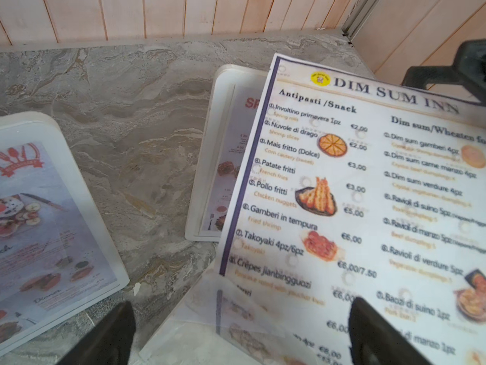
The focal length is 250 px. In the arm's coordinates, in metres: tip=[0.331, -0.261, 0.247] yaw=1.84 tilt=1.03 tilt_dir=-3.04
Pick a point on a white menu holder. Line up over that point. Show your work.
White menu holder: at (238, 86)
Going straight down, the gripper lands at: (185, 323)
Gap right in the picture ≈ 0.004 m
Gap up in the picture ≈ 0.140 m
Picture right, in the arm's axes = (cos(yaw), sin(yaw)) = (cos(1.84), sin(1.84)) = (-0.266, 0.964)
Picture up, in the arm's axes = (-sin(yaw), cos(yaw)) = (-0.964, -0.266)
Move = gap right × picture right + gap up × picture up = 0.004 × (-0.266, 0.964) + 0.140 × (-0.964, -0.266) = (-0.136, -0.033) m
New position = tip + move = (0.331, -0.261) + (-0.136, -0.033) = (0.195, -0.294) m
Length of the move = √((-0.136)² + (-0.033)²) = 0.140 m
Lined up already (within 0.02 m)? 0.140 ≥ 0.02, so no
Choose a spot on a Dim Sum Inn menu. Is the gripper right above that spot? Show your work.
Dim Sum Inn menu: at (372, 202)
Going straight down, the gripper lands at: (185, 323)
Gap right in the picture ≈ 0.075 m
Gap up in the picture ≈ 0.050 m
Picture right, in the arm's axes = (cos(yaw), sin(yaw)) = (cos(1.84), sin(1.84)) = (-0.266, 0.964)
Picture up, in the arm's axes = (-sin(yaw), cos(yaw)) = (-0.964, -0.266)
Move = gap right × picture right + gap up × picture up = 0.075 × (-0.266, 0.964) + 0.050 × (-0.964, -0.266) = (-0.068, 0.059) m
New position = tip + move = (0.331, -0.261) + (-0.068, 0.059) = (0.263, -0.202) m
Length of the move = √((-0.068)² + 0.059²) = 0.090 m
Lined up (within 0.02 m)? 0.090 ≥ 0.02, so no
